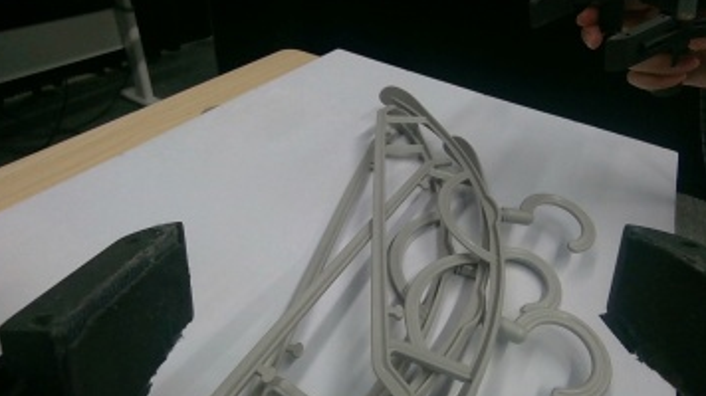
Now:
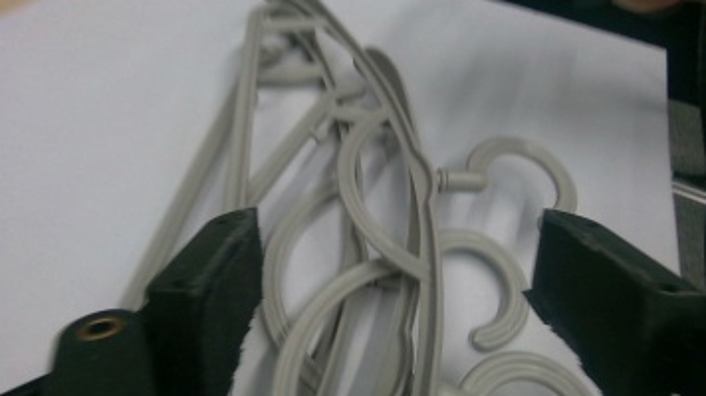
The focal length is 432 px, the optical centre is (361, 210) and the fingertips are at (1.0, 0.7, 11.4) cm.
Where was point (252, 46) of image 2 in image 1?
[381, 130]
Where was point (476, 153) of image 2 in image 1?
[526, 201]
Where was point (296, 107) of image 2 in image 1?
[405, 170]
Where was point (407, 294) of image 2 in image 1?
[481, 274]
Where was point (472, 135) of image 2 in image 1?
[523, 194]
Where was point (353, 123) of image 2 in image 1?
[444, 180]
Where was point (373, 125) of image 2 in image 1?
[458, 182]
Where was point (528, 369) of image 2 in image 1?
[558, 318]
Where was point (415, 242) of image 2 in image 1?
[486, 245]
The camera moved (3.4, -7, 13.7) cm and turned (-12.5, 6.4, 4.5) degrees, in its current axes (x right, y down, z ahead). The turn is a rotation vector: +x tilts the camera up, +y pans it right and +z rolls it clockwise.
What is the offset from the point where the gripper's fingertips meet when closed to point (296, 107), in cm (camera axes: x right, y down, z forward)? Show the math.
Same point in image 1: (405, 170)
Lens distortion: small
Without the rotation = (405, 170) rotated by (12.5, -6.4, -4.5) degrees = (350, 70)
Shift in x = 350 - 296 = 54 px
Pixels from centre = 350 - 361 = -11 px
Depth = (focal length * move right - pixels from centre * move ahead) / shift = (432 * 3.4 - (-11) * 13.7) / 54 = (1468.8 - (-150.7)) / 54 = 1619.5 / 54 = 30.0 cm
Right of the camera = (x - centre x) * depth / focal length = (296 - 361) * 30.0 / 432 = -4.5 cm
Down from the camera = (y - centre y) * depth / focal length = (107 - 210) * 30.0 / 432 = -7.2 cm
From the fingertips = (right, down, depth) - fingertips = (-4.5, -7.2, 30.0) - (1.0, 0.7, 11.4) = (-5.5, -7.9, 18.6) cm
Between the fingers? no
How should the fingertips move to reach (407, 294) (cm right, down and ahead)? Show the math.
Same point in image 1: (481, 274)
Lens distortion: small
Without the rotation = (481, 274) rotated by (12.5, -6.4, -4.5) degrees = (431, 171)
Shift in y = 171 - 294 = -123 px
Pixels from centre = 171 - 210 = -39 px
Depth = (focal length * move down - pixels from centre * move ahead) / shift = (432 * (-7) - (-39) * 13.7) / (-123) = (-3024 - (-534.3)) / (-123) = -2489.7 / (-123) = 20.2 cm
Right of the camera = (x - centre x) * depth / focal length = (407 - 361) * 20.2 / 432 = 2.2 cm
Down from the camera = (y - centre y) * depth / focal length = (294 - 210) * 20.2 / 432 = 3.9 cm
From the fingertips = (right, down, depth) - fingertips = (2.2, 3.9, 20.2) - (1.0, 0.7, 11.4) = (1.2, 3.2, 8.8) cm
Between the fingers? no
